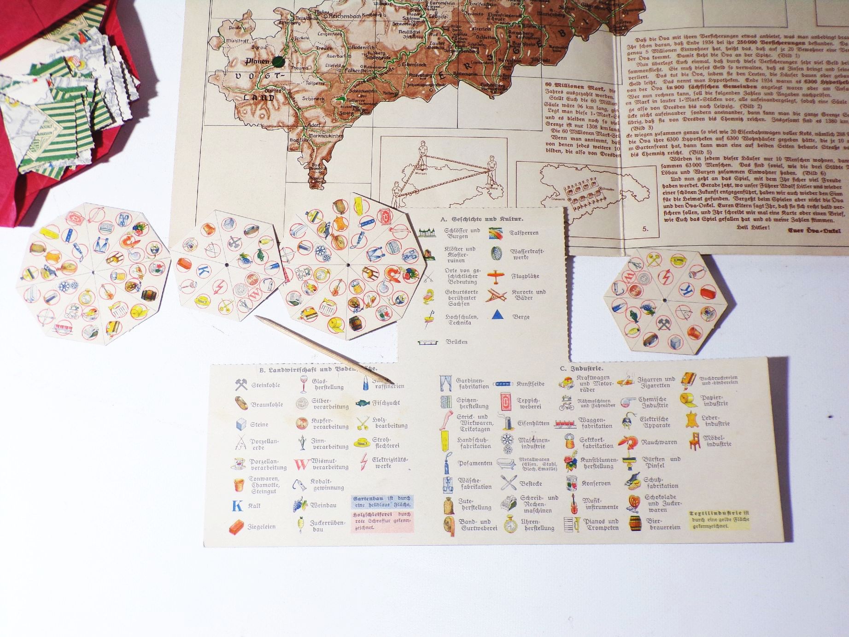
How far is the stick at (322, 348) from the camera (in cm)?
49.6
